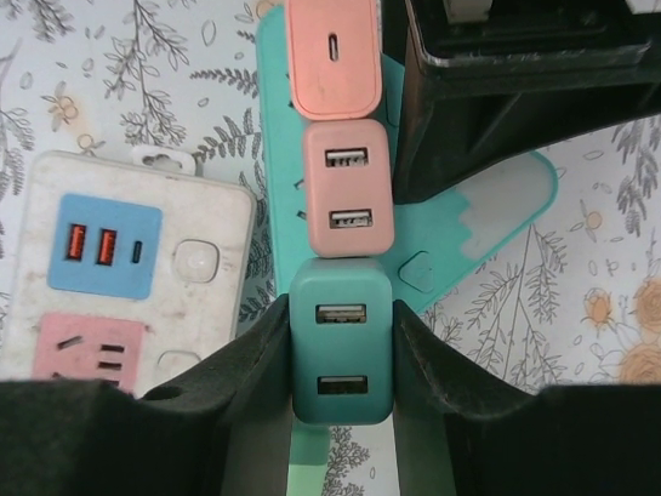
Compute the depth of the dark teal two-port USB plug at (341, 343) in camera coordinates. ~11.9 centimeters
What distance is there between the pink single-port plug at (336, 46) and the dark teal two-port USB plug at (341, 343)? ~8.6 centimeters
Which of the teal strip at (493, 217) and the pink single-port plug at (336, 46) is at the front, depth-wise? the pink single-port plug
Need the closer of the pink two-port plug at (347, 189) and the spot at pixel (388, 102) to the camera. the pink two-port plug at (347, 189)
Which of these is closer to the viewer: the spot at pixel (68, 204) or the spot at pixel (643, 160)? the spot at pixel (68, 204)
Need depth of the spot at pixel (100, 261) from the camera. ~17.2 centimeters
